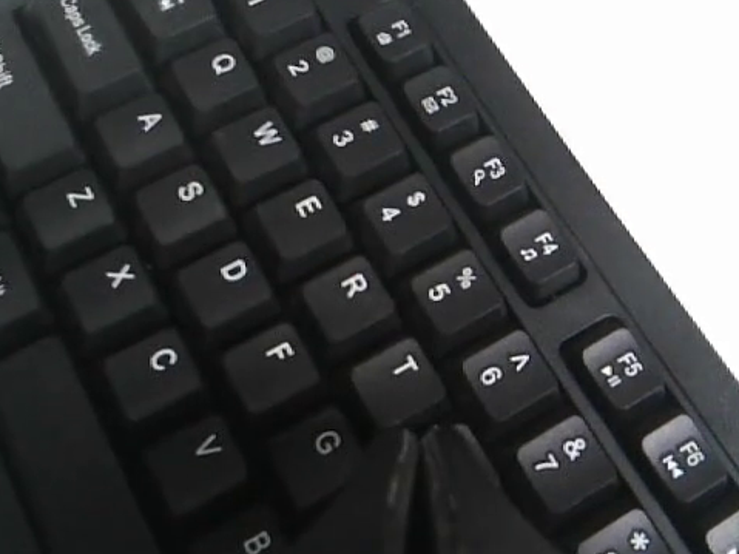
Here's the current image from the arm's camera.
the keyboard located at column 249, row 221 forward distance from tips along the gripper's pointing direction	4.7cm
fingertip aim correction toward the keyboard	3.2cm left / 3.8cm up
